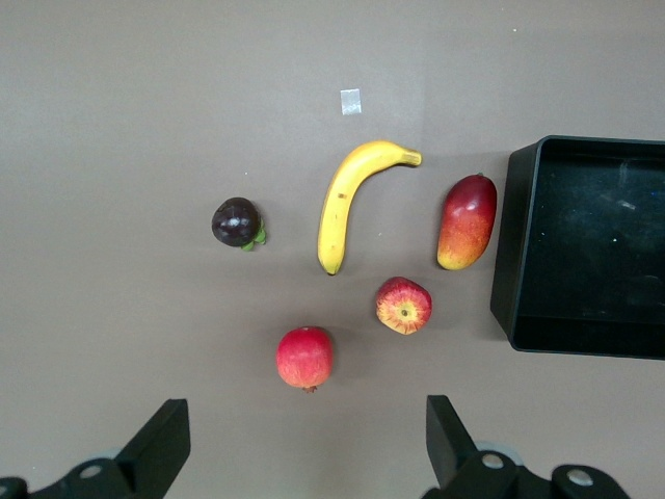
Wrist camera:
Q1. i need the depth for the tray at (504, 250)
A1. Around 20 in.

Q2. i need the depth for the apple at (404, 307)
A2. Around 19 in.

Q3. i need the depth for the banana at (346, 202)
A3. Around 20 in.

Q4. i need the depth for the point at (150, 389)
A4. Around 24 in.

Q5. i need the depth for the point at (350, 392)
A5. Around 23 in.

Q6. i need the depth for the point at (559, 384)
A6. Around 23 in.

